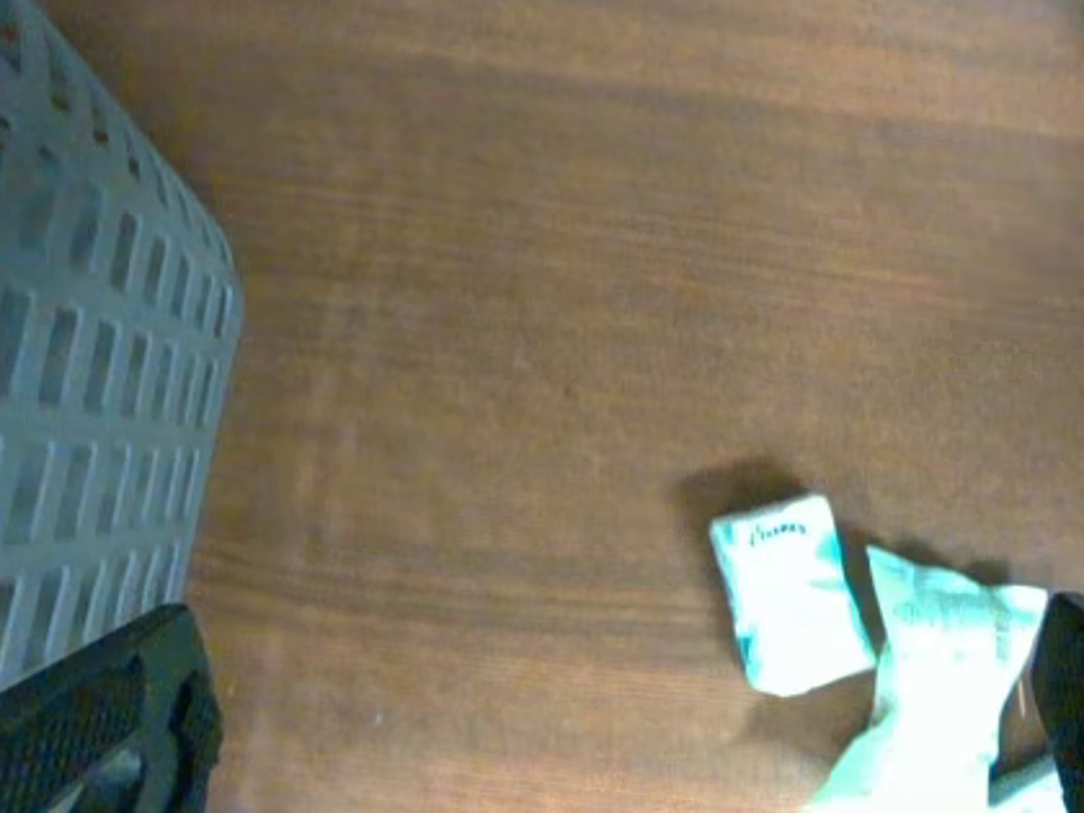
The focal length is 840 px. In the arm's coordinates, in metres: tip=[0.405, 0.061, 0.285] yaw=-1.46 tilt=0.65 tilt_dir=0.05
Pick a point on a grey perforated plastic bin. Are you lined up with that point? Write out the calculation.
Grey perforated plastic bin: pixel (19, 292)
Going straight down, the gripper lands at: (598, 546)
Error right in the picture ≈ -0.151 m
Error up in the picture ≈ 0.069 m
Picture right, in the arm's axes = (cos(yaw), sin(yaw)) = (cos(-1.46), sin(-1.46)) = (0.111, -0.994)
Picture up, in the arm's axes = (-sin(yaw), cos(yaw)) = (0.994, 0.111)
Move = error right × picture right + error up × picture up = -0.151 × (0.111, -0.994) + 0.069 × (0.994, 0.111) = (0.052, 0.158) m
Target = tip + move = (0.405, 0.061) + (0.052, 0.158) = (0.457, 0.219) m
Length of the move = √(0.052² + 0.158²) = 0.166 m
Lined up (within 0.02 m)? 0.166 ≥ 0.02, so no
